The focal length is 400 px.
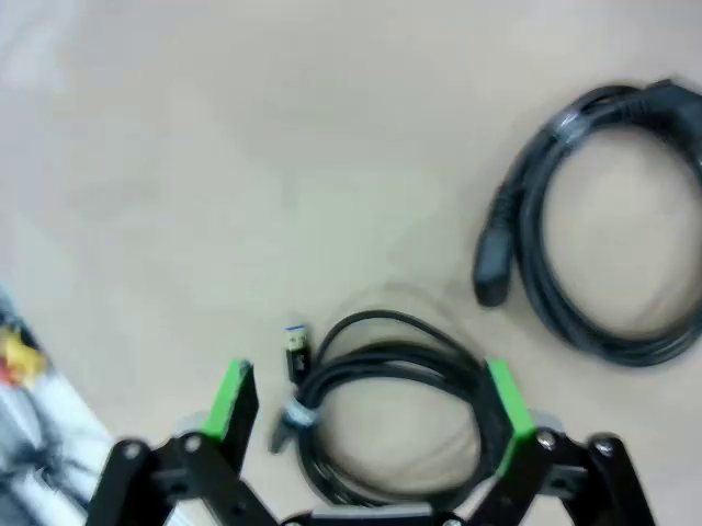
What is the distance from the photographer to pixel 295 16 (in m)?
0.192

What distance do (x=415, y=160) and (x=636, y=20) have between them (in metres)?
0.161

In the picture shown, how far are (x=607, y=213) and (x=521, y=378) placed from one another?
0.102 meters

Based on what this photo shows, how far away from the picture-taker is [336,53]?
0.631 ft

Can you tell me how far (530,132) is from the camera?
178mm

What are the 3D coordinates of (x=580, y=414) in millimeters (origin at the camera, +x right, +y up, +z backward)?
(136, -85, -199)

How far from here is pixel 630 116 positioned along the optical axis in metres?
0.148

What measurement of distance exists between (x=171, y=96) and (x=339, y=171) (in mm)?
125

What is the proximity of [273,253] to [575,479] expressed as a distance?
186 mm

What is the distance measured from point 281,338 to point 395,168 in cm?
11.9

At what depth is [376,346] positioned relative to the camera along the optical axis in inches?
8.30

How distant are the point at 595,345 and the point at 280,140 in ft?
0.668

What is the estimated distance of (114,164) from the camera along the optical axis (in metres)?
0.240

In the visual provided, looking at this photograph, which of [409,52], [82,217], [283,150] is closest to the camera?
[409,52]

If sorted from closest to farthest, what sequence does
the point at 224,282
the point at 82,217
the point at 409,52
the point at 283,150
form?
the point at 409,52 < the point at 283,150 < the point at 224,282 < the point at 82,217

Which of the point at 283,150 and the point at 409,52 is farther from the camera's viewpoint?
the point at 283,150

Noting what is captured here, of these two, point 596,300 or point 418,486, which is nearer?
point 596,300

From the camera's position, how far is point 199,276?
0.785 ft

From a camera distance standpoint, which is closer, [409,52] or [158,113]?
[409,52]

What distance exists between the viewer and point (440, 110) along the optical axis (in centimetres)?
18.6

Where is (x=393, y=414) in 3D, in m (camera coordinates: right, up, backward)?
(0.024, -0.085, -0.227)

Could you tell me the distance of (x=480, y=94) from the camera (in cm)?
18.0

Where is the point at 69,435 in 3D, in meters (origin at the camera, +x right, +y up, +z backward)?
(-0.552, -0.317, -0.586)
